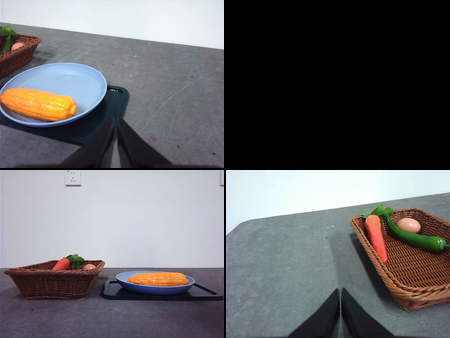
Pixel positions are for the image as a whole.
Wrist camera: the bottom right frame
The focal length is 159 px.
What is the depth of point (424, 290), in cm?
18.8
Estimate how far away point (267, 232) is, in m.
0.57
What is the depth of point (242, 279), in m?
0.35
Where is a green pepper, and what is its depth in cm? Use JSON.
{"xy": [415, 238], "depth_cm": 35.3}
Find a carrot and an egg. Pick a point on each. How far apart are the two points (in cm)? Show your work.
Carrot: pixel (377, 238), depth ~ 34.9 cm
Egg: pixel (408, 225), depth ~ 39.4 cm
Gap in the image plane ~ 9.4 cm
Depth gap = 39.4 - 34.9 = 4.5 cm
Straight-line distance = sqrt(gap in the image plane**2 + depth gap**2) = sqrt(9.4**2 + 4.5**2) = 10.4 cm
